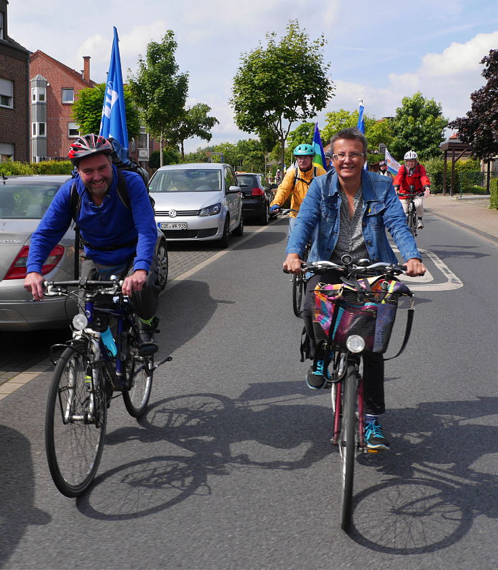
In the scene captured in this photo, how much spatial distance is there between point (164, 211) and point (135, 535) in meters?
11.6

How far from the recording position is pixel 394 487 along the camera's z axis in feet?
11.2

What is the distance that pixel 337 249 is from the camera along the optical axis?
3842 mm

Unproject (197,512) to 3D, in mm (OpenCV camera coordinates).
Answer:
(-235, 1034, 3170)

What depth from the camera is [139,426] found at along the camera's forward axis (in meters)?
4.29

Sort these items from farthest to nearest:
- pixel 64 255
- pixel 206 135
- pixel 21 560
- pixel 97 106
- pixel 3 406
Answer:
pixel 206 135 → pixel 97 106 → pixel 64 255 → pixel 3 406 → pixel 21 560

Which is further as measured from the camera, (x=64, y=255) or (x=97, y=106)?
(x=97, y=106)

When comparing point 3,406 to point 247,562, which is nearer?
point 247,562

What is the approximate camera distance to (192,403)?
4730 millimetres

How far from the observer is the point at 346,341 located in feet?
10.5

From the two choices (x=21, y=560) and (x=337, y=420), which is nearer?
(x=21, y=560)

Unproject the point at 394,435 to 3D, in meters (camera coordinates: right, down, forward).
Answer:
(0.87, 0.90, 4.16)

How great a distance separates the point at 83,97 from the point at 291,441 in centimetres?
3779

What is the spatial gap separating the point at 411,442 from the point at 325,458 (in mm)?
576

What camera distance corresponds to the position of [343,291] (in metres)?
3.19

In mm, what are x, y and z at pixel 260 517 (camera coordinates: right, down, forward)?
(53, 1038, 3119)

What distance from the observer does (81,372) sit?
3.43 meters

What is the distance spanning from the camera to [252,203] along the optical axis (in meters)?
21.5

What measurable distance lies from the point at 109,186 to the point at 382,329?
1.72m

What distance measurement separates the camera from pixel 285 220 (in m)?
25.3

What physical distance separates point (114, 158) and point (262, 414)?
73.1 inches

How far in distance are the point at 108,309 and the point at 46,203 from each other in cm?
335

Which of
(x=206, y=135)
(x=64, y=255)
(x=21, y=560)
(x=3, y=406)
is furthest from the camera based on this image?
(x=206, y=135)
